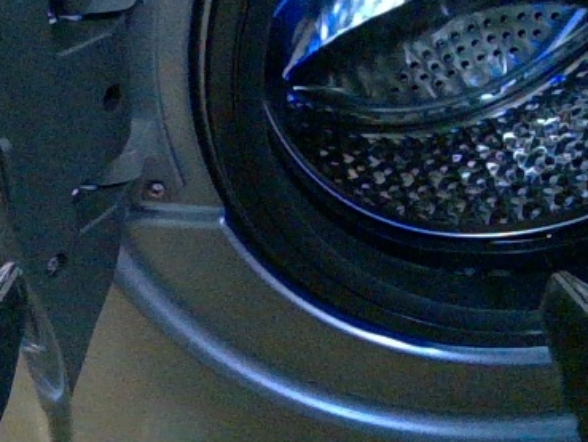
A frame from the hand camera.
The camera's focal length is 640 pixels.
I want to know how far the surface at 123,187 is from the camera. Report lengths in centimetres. The surface at 123,187 is at a depth of 31.6 cm.
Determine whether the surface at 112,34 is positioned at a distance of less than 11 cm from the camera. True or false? False
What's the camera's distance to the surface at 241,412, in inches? From where the picture was taken, the surface at 241,412 is about 18.0 in away.
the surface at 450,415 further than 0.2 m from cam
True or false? True
